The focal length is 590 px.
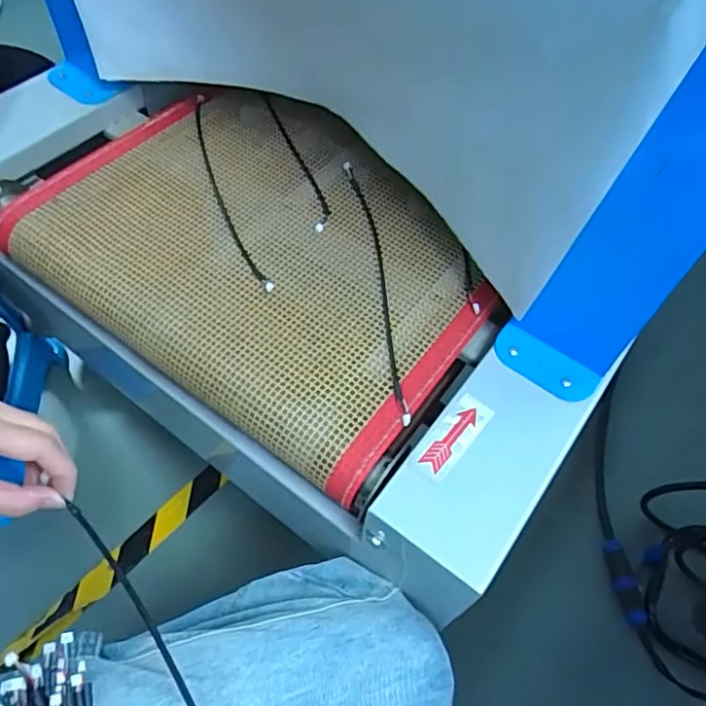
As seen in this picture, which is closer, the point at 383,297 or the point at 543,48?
the point at 543,48

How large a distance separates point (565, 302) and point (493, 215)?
0.295ft

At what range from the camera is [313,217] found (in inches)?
20.73

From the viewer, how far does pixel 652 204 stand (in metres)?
0.328

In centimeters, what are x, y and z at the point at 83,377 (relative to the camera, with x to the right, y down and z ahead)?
(-50.9, 4.7, 110.6)

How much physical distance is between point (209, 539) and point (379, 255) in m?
0.639

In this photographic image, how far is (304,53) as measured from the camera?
0.491 m

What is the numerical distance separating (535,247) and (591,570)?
0.783m

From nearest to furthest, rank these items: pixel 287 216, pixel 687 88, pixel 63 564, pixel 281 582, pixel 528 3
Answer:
pixel 687 88, pixel 528 3, pixel 281 582, pixel 287 216, pixel 63 564

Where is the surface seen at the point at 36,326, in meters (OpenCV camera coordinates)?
(-0.536, -0.045, 0.993)

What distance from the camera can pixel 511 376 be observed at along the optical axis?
0.439 m

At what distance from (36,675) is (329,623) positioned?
181mm

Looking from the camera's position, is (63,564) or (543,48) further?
(63,564)

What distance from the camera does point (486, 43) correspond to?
1.198 ft

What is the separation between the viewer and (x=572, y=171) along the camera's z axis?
0.369 m

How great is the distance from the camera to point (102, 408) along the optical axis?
1056mm

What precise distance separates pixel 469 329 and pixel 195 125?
13.51 inches

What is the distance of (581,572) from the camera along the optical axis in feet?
3.309

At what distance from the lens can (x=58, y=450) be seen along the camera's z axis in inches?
12.94

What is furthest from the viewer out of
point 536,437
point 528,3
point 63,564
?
point 63,564

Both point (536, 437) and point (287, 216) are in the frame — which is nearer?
point (536, 437)

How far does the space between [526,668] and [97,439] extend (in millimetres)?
846

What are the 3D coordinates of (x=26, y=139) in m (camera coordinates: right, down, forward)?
(-0.302, -0.197, 0.542)
